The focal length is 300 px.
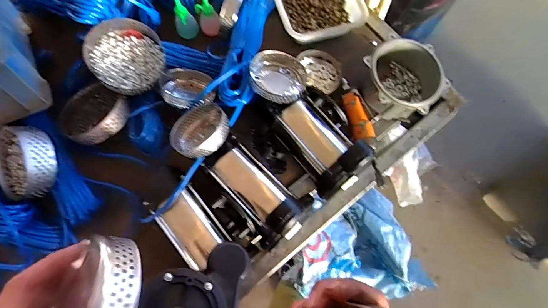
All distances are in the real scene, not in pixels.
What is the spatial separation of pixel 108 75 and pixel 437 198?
159.1 cm

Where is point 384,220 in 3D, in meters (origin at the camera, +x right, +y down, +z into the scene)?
(0.376, 0.228, 1.018)

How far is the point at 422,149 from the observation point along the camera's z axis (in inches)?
59.47

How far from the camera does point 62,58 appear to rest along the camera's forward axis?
65.1 cm

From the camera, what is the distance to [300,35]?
2.157 feet

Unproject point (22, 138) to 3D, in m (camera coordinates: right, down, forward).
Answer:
(-0.433, -0.028, 0.514)

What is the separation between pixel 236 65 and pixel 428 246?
153.4cm

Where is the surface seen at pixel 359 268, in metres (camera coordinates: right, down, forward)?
(0.266, 0.356, 0.932)

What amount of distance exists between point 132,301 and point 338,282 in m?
0.16

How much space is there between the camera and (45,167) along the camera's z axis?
529 millimetres

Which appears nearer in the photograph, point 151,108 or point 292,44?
point 151,108

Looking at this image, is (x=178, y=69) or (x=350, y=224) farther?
(x=350, y=224)

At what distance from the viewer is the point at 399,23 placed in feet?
4.61

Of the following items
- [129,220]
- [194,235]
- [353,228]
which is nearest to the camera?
[194,235]

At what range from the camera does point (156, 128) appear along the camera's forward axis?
1.967 feet

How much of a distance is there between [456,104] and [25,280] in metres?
0.77

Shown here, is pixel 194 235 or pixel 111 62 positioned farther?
pixel 111 62

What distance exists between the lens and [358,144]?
46.2cm

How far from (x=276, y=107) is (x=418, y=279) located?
864mm

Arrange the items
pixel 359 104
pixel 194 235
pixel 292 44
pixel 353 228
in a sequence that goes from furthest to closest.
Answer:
pixel 353 228
pixel 292 44
pixel 359 104
pixel 194 235

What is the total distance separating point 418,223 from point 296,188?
1333 mm

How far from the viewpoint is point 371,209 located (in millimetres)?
1050

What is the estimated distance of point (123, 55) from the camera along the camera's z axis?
1.955 ft
